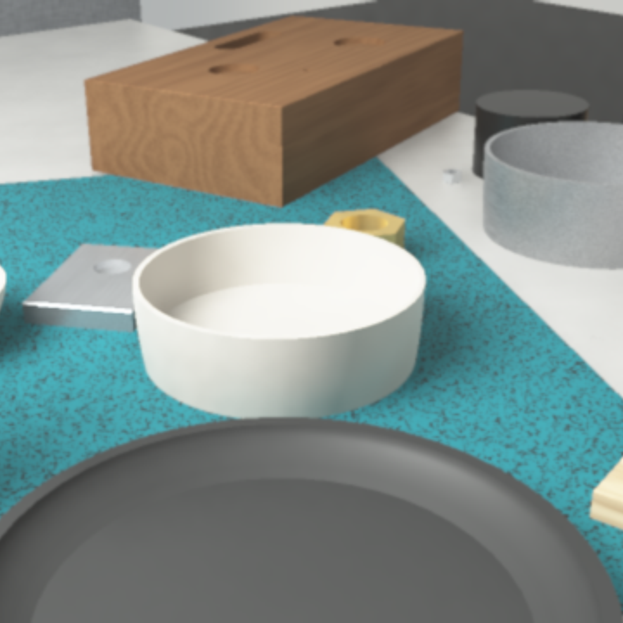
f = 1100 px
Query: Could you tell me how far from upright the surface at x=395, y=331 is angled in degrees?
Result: about 2 deg
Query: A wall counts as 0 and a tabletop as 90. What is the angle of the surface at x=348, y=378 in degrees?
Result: about 4 deg
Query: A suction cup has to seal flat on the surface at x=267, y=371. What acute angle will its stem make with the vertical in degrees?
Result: about 87 deg
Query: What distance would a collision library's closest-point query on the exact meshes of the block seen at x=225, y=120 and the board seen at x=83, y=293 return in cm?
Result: about 9cm
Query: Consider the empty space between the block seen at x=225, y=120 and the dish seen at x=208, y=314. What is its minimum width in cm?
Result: about 11cm
